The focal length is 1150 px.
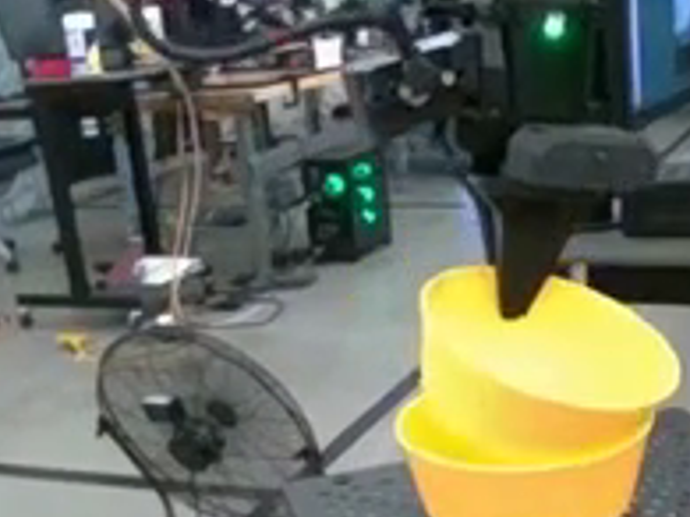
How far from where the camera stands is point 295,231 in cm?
532.7

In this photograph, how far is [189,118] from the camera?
16.053 ft

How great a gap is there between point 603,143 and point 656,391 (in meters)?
0.12

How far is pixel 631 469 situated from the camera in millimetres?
484

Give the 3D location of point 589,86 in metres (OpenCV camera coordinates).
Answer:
(0.112, -0.077, 0.523)

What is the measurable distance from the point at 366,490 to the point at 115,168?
4723 mm

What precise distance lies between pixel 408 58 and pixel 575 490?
19.6cm

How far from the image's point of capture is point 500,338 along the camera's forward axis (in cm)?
53.9

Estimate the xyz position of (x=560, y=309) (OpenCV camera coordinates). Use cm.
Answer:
(10.5, 2.5, 54.9)

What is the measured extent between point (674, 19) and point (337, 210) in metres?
4.23

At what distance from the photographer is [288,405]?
2483mm

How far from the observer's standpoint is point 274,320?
14.753 feet

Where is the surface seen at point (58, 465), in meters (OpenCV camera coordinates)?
(-0.823, 0.608, 3.392)

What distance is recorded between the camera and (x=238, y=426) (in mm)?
2533

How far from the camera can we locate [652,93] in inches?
42.78

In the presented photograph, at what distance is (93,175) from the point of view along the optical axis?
16.775 feet
